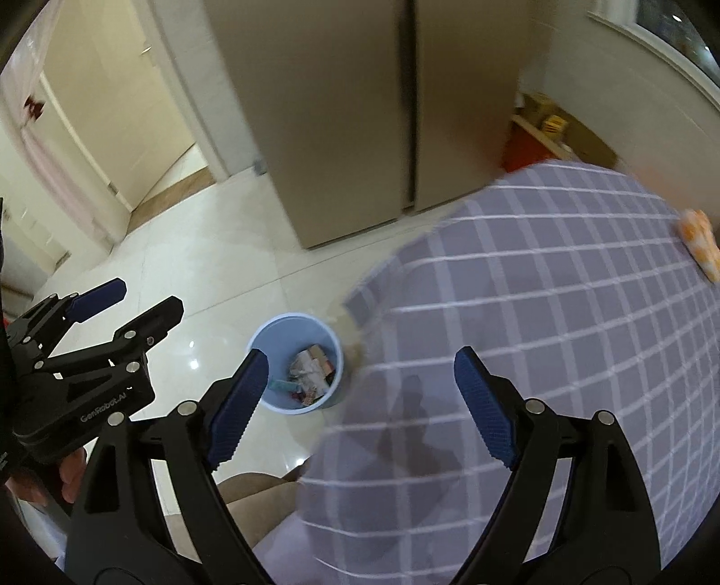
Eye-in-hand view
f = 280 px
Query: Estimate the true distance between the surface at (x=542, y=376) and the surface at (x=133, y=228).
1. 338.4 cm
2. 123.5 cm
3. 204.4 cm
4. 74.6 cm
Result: 3
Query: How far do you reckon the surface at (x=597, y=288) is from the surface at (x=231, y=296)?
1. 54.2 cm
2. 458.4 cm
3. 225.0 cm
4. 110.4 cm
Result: 4
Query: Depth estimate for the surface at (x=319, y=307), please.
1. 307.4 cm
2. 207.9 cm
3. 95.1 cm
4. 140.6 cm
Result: 3
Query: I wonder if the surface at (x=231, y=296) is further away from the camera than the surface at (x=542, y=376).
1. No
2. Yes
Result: 2
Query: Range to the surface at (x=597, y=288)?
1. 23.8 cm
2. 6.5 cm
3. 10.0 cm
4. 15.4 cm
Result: 4
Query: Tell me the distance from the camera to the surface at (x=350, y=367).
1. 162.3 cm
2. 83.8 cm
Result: 2
